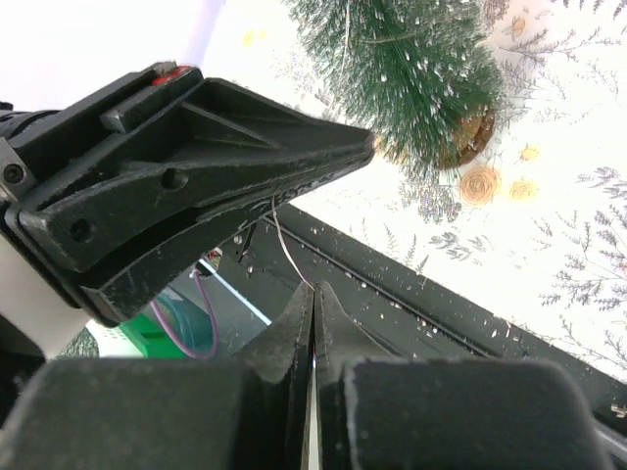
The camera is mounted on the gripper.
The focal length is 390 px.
### What distance is the point at x=142, y=148 from the camera at?
roughly 141 millimeters

### please estimate depth for the point at x=284, y=305
roughly 535 millimeters

### How far is the point at x=574, y=243 from where the picture was taken?
roughly 328 millimeters

### Of the point at x=63, y=273 and the point at x=433, y=246, which lies nearer to the camera?
the point at x=63, y=273

### Given the point at x=195, y=217 and the point at x=576, y=298, return the one closer to the camera.
the point at x=195, y=217

